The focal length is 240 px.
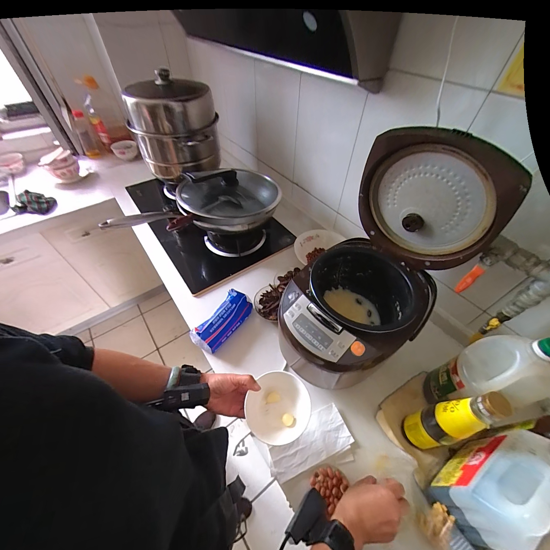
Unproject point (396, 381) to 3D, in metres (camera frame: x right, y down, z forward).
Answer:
(0.299, 0.261, 0.599)

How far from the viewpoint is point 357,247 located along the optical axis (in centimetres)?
61.9

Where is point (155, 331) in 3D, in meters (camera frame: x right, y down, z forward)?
(-0.789, 0.372, 1.602)

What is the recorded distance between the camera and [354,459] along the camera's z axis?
0.503 metres

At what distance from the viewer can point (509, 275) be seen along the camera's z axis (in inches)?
21.29

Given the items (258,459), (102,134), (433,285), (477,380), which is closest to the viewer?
(477,380)

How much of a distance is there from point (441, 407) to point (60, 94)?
6.139 feet

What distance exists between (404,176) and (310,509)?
596 mm

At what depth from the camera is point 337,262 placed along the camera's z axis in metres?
0.628

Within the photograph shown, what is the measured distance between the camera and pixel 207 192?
82.9 centimetres

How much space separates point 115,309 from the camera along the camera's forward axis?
1565 mm

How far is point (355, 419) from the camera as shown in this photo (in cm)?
55.5

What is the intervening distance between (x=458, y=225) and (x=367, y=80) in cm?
35.7

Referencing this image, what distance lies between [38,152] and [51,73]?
14.43 inches

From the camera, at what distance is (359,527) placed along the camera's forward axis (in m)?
0.361

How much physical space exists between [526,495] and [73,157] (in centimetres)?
170.9

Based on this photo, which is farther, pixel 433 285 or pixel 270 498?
pixel 270 498

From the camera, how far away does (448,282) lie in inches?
25.81

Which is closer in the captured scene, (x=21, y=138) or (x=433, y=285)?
(x=433, y=285)

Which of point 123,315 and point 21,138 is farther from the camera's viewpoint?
point 123,315

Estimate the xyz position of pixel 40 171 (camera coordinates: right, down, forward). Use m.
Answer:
(-1.095, -0.484, 1.135)

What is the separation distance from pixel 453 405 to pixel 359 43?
0.664 metres

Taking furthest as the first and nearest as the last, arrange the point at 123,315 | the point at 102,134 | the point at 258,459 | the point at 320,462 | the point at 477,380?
the point at 123,315 → the point at 102,134 → the point at 258,459 → the point at 320,462 → the point at 477,380
